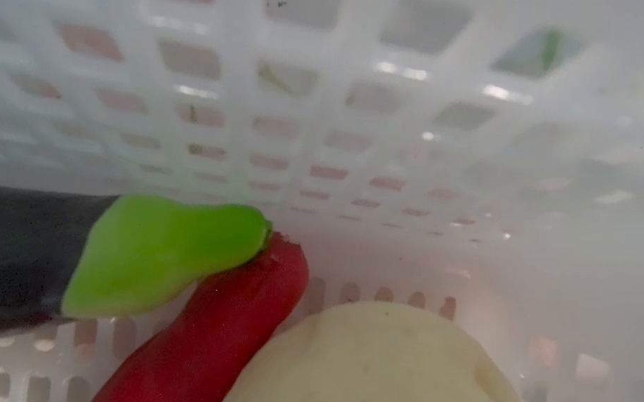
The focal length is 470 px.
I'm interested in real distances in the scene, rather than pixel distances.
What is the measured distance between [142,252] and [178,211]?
1.1 cm

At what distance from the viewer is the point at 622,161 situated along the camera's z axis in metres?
0.058

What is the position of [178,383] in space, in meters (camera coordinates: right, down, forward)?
(-0.031, 0.037, 0.100)

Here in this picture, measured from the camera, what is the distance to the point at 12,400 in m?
0.121

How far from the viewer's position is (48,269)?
85mm

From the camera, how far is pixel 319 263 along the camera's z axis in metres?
0.130

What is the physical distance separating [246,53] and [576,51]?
32 millimetres

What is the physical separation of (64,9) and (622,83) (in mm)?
54

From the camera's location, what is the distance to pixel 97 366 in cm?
12.4

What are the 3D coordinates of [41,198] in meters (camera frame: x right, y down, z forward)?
(-0.054, 0.000, 0.091)

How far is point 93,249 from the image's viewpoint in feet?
0.281

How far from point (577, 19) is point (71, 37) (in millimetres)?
49

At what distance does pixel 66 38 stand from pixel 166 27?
0.012 metres

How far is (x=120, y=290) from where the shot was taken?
8.7cm

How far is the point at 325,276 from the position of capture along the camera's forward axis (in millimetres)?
131

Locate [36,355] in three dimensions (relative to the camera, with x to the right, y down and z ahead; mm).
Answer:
(-76, 38, 122)

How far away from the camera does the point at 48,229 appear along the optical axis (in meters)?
0.087
